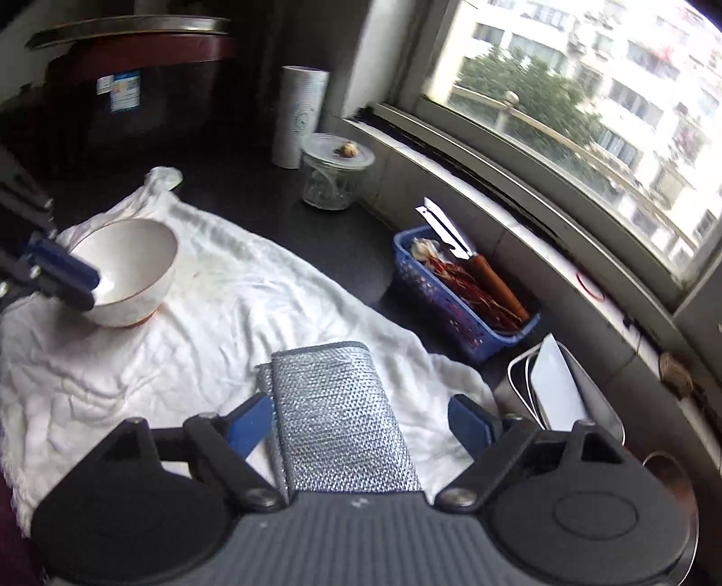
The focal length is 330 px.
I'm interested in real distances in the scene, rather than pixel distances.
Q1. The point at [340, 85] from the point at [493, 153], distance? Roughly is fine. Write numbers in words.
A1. Twenty-six centimetres

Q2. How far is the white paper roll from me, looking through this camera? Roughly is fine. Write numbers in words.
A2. Forty-six centimetres

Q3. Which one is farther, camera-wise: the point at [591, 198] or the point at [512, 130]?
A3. The point at [512, 130]

